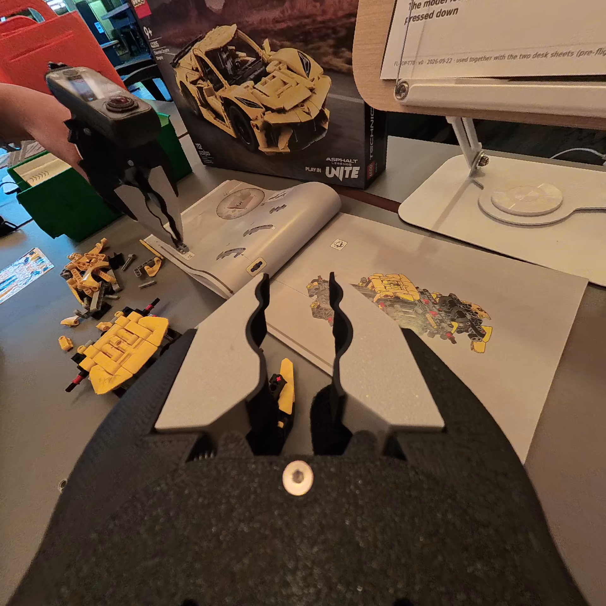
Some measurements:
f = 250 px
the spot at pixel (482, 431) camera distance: 6.1 centimeters
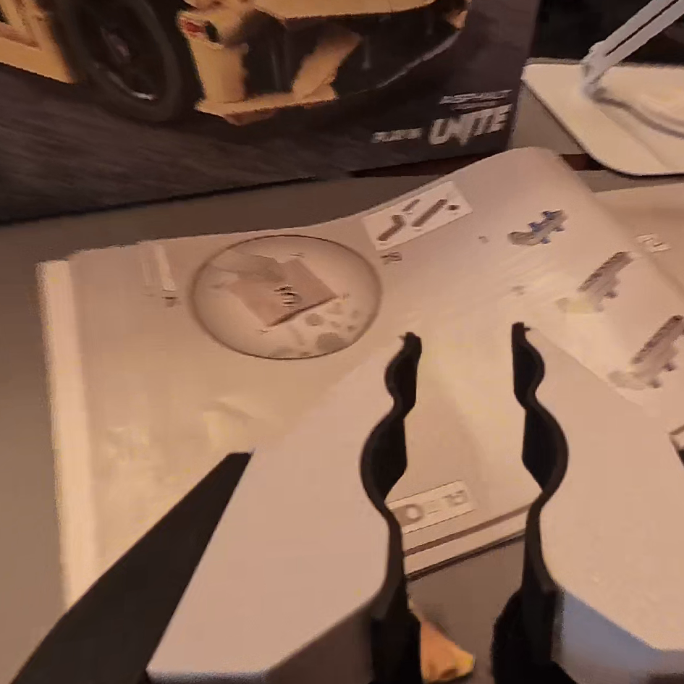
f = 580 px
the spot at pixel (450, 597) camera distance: 18.9 centimeters
